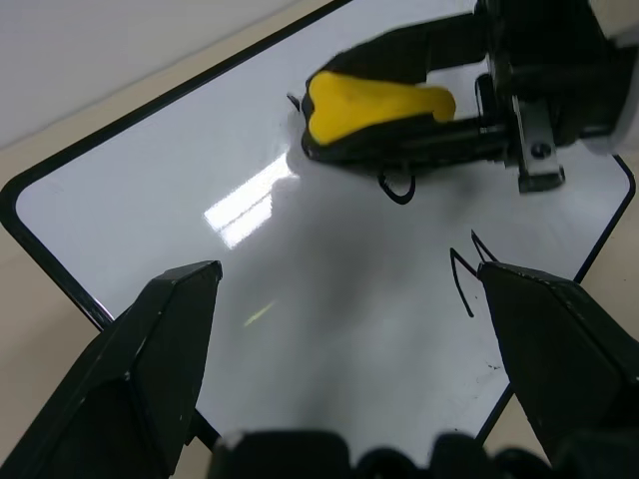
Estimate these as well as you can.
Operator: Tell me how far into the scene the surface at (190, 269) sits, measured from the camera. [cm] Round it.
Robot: 9
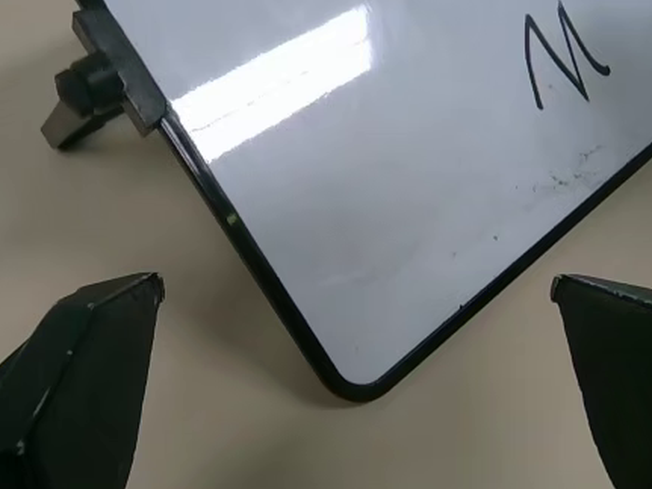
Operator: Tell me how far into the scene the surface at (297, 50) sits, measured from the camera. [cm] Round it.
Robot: 15
